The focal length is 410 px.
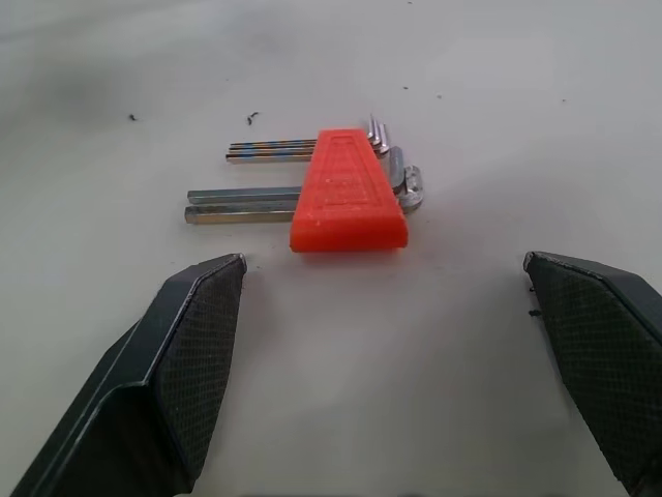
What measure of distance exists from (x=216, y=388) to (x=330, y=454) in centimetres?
2.6

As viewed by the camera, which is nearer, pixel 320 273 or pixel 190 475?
pixel 190 475

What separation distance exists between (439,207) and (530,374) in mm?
49

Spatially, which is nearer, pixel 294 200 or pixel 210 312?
pixel 210 312

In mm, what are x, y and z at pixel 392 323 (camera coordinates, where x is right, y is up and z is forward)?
(16, -18, 97)

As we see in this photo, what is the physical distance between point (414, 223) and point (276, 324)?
0.154 feet

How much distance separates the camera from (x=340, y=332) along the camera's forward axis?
0.317ft

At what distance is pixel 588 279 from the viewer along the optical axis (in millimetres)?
75

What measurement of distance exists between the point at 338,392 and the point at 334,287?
2.7cm

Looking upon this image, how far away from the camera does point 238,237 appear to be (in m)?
0.114

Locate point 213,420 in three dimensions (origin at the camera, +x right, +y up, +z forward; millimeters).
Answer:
(-22, -34, 79)

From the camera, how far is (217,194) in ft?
0.393

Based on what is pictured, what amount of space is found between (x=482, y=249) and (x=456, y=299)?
1.7 centimetres

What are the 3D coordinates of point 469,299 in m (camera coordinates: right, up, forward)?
(0.035, -0.013, 0.101)

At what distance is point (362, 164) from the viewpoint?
11.0 centimetres

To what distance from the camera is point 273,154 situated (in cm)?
13.0

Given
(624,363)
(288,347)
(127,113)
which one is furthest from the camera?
(127,113)

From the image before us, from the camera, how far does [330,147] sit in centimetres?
11.7

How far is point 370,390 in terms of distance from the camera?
0.088 metres

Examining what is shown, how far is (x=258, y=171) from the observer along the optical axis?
12.9 cm

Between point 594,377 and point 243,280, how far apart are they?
7.8cm

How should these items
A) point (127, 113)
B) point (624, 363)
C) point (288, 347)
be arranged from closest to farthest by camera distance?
point (624, 363) < point (288, 347) < point (127, 113)
